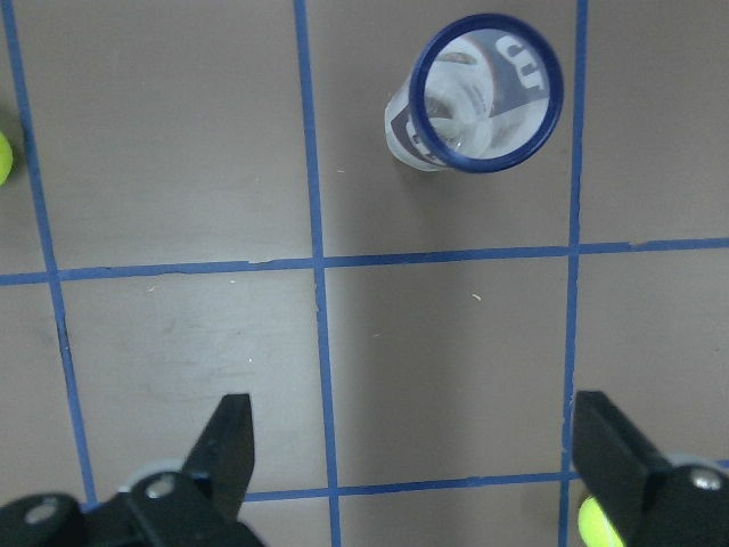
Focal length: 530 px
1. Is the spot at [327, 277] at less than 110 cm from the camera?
Yes.
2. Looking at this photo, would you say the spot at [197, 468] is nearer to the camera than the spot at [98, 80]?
Yes.
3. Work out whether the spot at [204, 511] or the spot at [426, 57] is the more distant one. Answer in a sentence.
Between the spot at [426, 57] and the spot at [204, 511], the one that lies farther from the camera is the spot at [426, 57].
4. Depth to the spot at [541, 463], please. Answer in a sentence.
Judging by eye, the spot at [541, 463] is 54.9 cm from the camera.
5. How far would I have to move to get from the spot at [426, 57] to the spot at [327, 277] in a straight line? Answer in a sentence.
From the spot at [426, 57] to the spot at [327, 277] it is 26.8 cm.
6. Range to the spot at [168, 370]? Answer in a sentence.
Judging by eye, the spot at [168, 370] is 50.6 cm from the camera.
